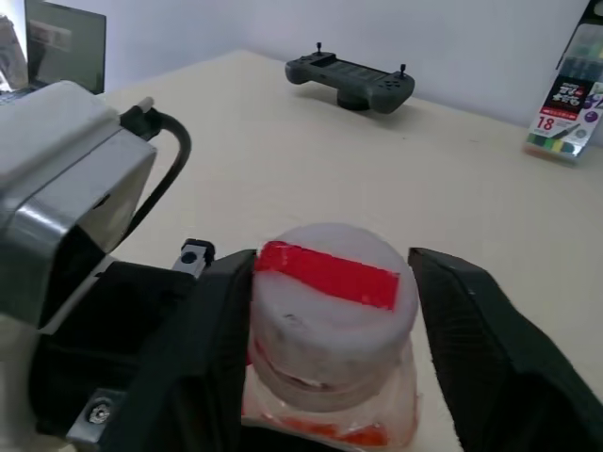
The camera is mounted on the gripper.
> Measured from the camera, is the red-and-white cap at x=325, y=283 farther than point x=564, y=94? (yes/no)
No
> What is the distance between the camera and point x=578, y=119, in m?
0.466 m
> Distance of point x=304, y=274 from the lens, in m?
0.088 m
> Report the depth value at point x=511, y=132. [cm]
56.2 cm
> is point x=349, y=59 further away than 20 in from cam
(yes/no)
Yes
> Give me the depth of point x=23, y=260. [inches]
2.9 in
